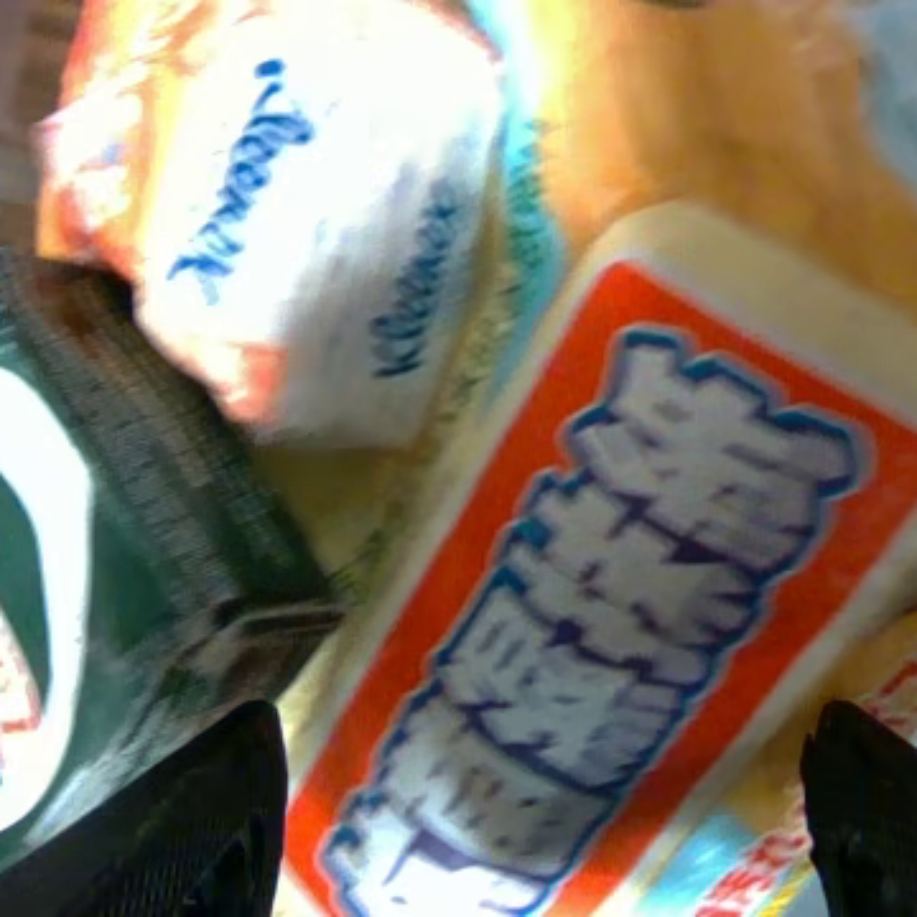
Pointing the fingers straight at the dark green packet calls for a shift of 4.9 cm to the left and 2.4 cm up.
